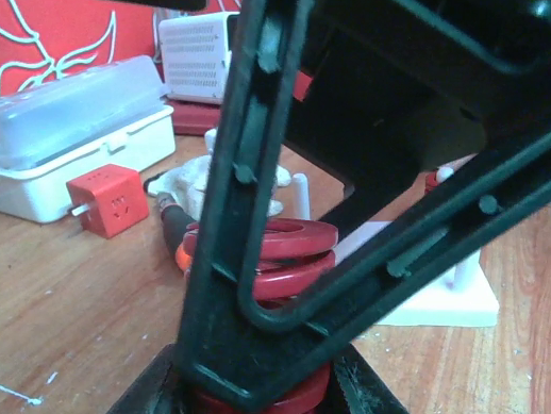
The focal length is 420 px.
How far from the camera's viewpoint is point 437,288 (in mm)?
304

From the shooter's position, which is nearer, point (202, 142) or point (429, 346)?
point (429, 346)

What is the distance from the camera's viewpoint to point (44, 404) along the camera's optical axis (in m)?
0.262

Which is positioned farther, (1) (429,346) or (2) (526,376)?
(1) (429,346)

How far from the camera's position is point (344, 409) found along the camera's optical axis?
6.9 cm

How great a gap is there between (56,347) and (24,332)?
41 mm

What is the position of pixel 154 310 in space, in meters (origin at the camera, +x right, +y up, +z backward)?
(-0.100, -0.085, -0.336)

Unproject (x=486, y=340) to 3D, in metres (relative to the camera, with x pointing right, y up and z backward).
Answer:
(0.141, -0.089, -0.280)

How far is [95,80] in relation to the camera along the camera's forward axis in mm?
527

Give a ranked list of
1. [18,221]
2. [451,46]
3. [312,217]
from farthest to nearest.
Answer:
[18,221], [312,217], [451,46]

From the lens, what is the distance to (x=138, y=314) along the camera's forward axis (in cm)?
33.4

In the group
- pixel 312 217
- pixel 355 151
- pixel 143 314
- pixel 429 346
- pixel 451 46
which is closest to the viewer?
pixel 451 46

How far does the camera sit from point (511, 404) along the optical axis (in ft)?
0.777

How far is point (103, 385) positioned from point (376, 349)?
18.6cm

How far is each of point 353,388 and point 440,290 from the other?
10.21 inches

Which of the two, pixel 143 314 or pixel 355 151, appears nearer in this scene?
pixel 355 151

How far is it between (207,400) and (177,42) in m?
0.747

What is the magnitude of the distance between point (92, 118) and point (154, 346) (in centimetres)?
33.6

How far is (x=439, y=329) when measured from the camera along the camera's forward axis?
0.957 feet

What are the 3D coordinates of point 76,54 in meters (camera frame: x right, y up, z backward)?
(-0.333, 0.254, -0.680)

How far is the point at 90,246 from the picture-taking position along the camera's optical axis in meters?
0.435

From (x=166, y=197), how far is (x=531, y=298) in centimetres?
36.5

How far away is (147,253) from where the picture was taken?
412 millimetres
